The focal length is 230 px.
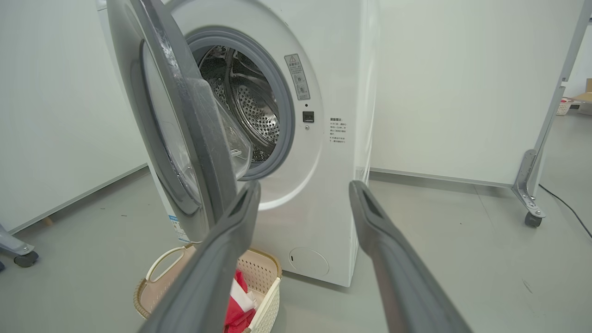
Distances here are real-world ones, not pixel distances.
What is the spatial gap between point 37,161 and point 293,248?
102.5cm

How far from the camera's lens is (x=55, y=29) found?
82.3cm

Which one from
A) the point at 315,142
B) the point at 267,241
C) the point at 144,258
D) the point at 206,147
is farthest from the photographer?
the point at 144,258

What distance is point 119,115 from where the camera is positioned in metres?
1.07

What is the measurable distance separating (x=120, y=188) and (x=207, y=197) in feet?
4.30

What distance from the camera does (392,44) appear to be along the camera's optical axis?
832 millimetres

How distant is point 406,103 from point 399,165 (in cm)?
28.4

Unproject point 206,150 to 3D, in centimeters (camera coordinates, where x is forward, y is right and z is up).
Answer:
(22.3, -8.4, 1.4)

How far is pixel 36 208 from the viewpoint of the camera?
836mm

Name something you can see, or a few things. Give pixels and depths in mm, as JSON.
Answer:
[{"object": "drum", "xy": [249, 107], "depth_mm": 803}]

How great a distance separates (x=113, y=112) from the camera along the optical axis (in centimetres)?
104.5

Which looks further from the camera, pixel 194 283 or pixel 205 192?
pixel 205 192

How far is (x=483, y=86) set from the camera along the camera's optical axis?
0.79 m

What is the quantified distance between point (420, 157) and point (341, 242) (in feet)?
2.25

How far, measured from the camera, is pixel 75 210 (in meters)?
1.06

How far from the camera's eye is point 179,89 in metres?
0.20

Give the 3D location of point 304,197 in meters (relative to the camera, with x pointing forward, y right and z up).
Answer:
(0.489, 0.024, -0.070)

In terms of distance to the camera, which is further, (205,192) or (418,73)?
(418,73)
